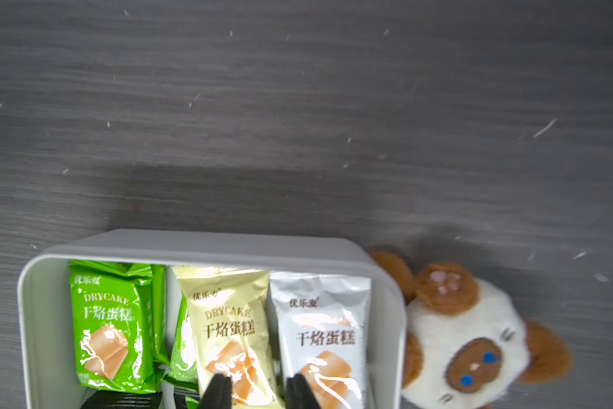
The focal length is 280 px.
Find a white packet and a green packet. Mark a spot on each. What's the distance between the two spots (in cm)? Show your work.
White packet: at (319, 303), depth ≈ 15.4 cm
Green packet: at (111, 297), depth ≈ 16.0 cm
Difference across the image ≈ 11.6 cm
Depth difference = 16.0 - 15.4 = 0.6 cm
Straight-line distance = √(difference across the image² + depth difference²) = √(11.6² + 0.6²) = 11.6 cm
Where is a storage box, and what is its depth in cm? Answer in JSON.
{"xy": [55, 393], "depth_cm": 15.3}
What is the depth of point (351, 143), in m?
0.171
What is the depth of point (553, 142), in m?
0.159
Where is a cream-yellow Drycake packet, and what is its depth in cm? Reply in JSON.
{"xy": [226, 294], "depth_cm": 15.7}
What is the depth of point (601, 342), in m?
0.170
